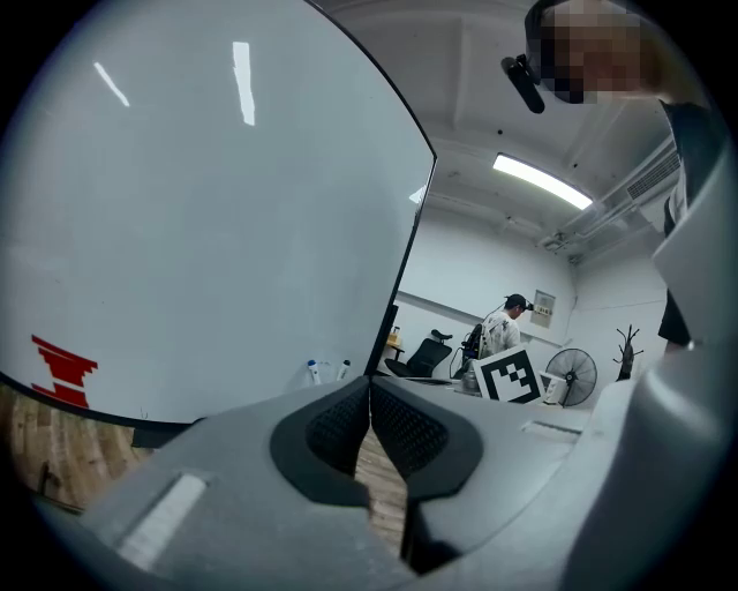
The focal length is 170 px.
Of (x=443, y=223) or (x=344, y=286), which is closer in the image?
(x=344, y=286)

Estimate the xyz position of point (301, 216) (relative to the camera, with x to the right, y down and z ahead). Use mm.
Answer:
(-113, -128, 268)

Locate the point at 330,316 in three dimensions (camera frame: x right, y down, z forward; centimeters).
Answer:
(-8.1, 5.2, 36.2)

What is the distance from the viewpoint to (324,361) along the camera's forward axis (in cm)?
37.5

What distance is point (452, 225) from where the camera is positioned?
2.861 meters

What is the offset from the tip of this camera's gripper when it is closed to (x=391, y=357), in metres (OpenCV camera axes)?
(0.366, 1.012, 2.629)

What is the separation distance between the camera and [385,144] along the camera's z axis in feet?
1.183

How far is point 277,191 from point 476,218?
351.7cm

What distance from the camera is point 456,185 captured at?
2.518 meters

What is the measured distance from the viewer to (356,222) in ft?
1.171

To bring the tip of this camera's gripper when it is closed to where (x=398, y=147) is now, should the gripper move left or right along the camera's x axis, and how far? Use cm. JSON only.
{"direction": "right", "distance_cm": 7.4}

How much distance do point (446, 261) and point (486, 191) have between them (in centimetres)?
139.6

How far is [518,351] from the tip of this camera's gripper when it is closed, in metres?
0.147

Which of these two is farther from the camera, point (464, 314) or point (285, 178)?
point (464, 314)

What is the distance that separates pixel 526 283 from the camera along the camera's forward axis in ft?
8.090

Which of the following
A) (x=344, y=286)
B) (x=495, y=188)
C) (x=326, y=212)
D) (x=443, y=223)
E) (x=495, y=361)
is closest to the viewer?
(x=495, y=361)

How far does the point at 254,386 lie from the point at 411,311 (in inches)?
110.08

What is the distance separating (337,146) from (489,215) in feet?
10.581

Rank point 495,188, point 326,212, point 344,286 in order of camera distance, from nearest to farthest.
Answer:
point 326,212, point 344,286, point 495,188

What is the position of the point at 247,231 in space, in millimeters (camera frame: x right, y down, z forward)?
(-175, -88, 213)

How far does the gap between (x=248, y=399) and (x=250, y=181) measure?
36.8 cm

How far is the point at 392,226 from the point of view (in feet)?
1.467

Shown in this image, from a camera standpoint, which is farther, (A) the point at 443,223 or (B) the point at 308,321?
(A) the point at 443,223

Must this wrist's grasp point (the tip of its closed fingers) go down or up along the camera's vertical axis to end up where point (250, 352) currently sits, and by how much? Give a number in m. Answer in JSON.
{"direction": "down", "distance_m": 0.048}

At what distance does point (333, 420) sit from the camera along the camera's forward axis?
6.8 centimetres

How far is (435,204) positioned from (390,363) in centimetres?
281.9

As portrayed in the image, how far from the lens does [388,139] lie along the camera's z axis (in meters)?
0.360
